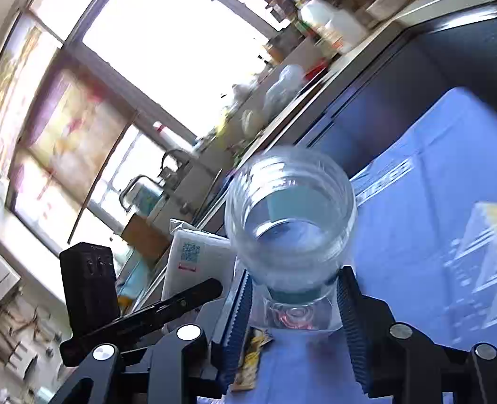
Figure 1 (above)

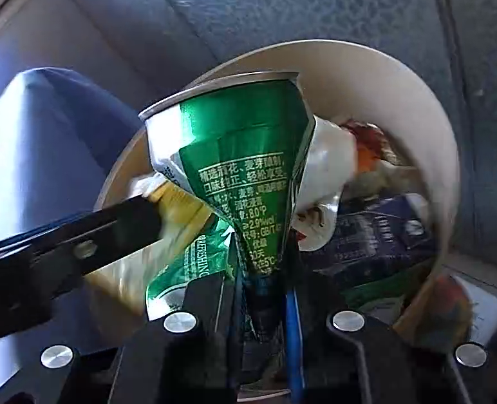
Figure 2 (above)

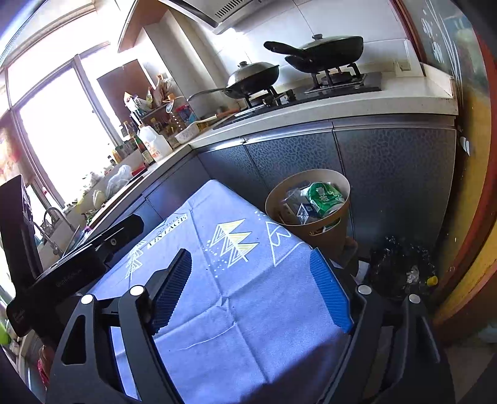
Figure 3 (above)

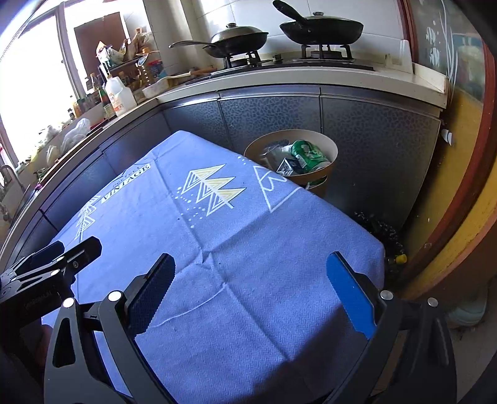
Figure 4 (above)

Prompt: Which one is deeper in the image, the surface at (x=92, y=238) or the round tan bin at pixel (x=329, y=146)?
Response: the round tan bin at pixel (x=329, y=146)

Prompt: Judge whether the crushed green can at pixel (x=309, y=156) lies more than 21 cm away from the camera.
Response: yes

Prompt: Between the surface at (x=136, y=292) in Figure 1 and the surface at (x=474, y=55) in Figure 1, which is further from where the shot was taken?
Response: the surface at (x=136, y=292) in Figure 1

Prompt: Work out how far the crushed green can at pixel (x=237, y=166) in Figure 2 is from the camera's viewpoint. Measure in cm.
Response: 10.2 cm

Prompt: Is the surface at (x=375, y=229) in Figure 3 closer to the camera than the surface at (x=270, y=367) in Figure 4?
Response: no

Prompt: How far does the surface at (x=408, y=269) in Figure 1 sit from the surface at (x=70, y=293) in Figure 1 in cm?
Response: 34.6 cm

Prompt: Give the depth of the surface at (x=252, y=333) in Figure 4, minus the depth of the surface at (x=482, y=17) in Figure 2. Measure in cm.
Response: -5.9 cm

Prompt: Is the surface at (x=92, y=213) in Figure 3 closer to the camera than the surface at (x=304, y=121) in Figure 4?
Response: no

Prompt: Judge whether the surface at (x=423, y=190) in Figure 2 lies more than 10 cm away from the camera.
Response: yes

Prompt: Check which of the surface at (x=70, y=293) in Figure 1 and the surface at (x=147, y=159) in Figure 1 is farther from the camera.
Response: the surface at (x=147, y=159) in Figure 1

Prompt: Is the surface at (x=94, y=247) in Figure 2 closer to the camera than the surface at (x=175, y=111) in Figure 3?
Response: yes

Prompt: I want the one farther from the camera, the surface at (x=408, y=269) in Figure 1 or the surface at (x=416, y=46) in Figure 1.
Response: the surface at (x=416, y=46) in Figure 1

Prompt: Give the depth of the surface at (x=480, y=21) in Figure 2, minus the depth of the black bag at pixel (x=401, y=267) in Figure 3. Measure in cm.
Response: -31.0 cm

